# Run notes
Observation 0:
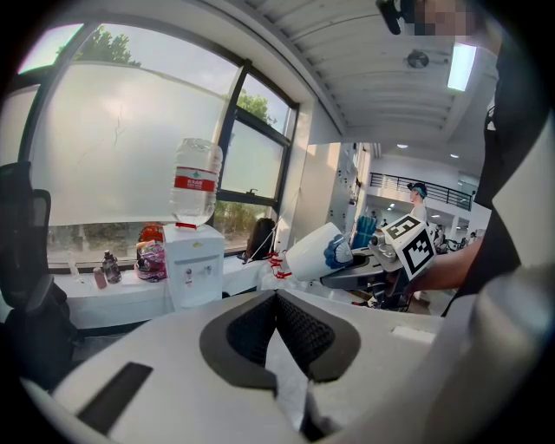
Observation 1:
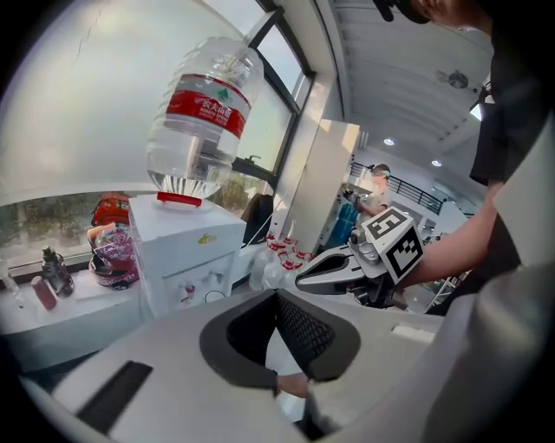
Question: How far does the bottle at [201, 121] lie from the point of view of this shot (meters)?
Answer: 0.21 meters

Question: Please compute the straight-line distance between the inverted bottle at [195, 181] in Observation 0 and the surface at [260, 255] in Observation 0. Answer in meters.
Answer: 1.08 meters

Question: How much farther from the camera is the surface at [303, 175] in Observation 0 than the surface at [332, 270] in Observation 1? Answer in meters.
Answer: 1.35 meters

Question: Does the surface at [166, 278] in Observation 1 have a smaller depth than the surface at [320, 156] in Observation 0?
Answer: Yes

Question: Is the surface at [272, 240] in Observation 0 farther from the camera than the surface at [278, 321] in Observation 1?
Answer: Yes

